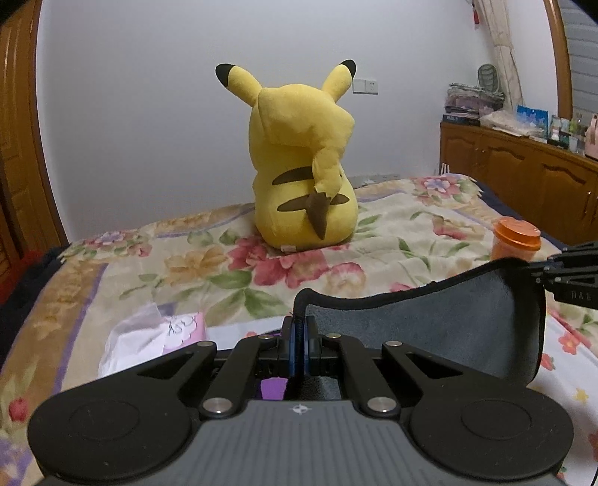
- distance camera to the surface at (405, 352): 0.086 m
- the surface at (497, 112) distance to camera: 1.182 m
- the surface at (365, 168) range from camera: 1.647 m
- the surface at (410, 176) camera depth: 1.743 m
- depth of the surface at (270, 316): 0.426 m
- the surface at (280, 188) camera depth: 0.554 m
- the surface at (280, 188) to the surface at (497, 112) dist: 1.549 m
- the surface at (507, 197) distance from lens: 1.212 m
